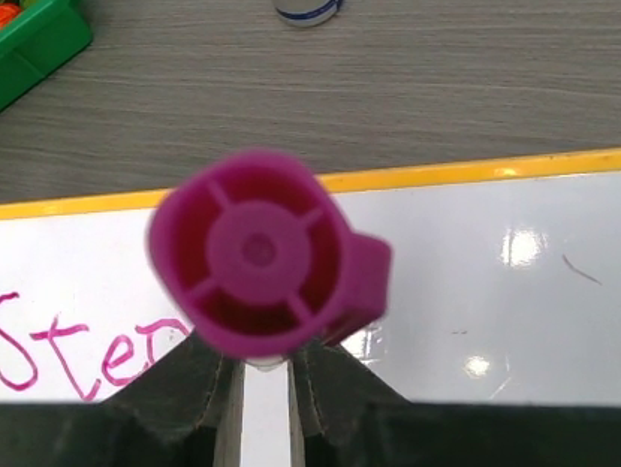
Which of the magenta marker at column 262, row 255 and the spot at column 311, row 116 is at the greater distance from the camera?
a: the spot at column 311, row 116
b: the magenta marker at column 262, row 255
a
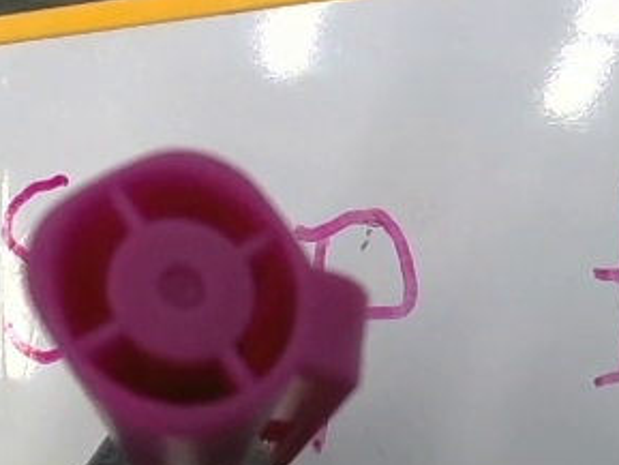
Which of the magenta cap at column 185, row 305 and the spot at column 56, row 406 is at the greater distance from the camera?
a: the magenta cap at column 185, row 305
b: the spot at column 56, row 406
b
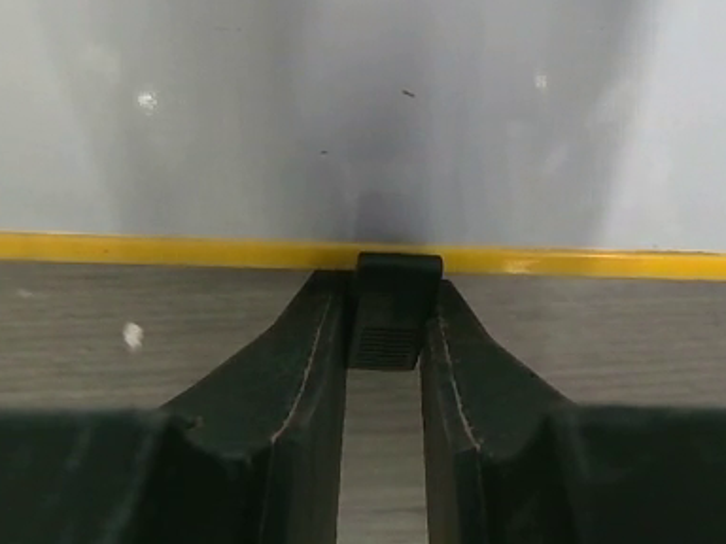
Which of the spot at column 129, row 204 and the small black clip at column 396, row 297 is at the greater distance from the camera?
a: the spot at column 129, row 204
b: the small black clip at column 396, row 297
a
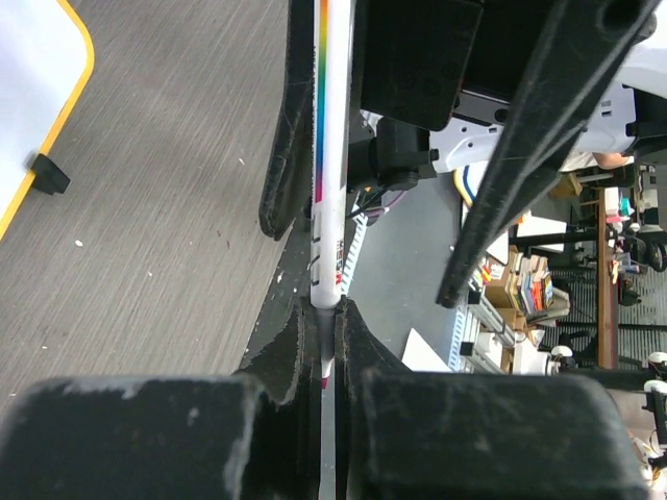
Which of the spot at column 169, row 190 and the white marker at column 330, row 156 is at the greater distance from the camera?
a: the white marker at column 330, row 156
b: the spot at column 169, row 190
b
